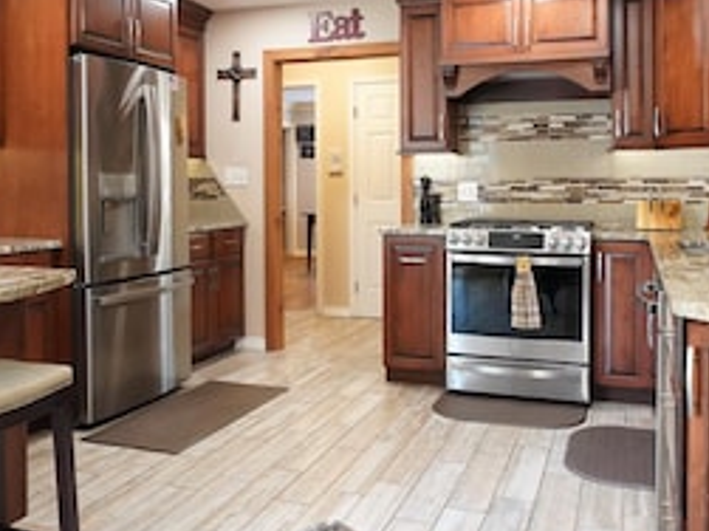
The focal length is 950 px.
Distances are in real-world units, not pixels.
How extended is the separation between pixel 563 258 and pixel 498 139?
125 centimetres

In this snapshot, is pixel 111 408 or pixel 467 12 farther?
pixel 467 12

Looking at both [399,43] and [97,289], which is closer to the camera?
[97,289]

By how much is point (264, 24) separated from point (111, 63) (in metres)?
2.22

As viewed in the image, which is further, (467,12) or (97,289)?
(467,12)

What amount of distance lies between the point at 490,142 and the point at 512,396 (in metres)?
1.70

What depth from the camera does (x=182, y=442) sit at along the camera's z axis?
4260 mm

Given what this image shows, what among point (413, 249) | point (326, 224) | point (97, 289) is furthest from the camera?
point (326, 224)

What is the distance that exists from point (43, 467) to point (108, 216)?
1313 mm

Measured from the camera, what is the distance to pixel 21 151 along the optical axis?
4529 mm

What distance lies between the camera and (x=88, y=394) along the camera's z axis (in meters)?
4.48

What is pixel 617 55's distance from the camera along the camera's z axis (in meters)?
5.53

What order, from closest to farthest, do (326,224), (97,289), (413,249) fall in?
(97,289) < (413,249) < (326,224)

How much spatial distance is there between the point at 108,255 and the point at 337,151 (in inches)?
162

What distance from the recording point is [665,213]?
17.9ft

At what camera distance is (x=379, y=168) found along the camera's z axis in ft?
27.3

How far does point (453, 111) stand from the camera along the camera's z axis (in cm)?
597

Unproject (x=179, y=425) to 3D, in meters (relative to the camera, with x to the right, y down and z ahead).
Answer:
(-0.86, 0.78, 4.56)

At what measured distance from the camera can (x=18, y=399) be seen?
226 centimetres

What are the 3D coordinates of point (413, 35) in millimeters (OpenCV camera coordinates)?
(336, -1348, 5849)

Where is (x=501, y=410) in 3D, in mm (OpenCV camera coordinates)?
(762, 773, 5024)

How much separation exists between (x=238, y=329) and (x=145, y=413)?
1948mm

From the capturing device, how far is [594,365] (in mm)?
5189
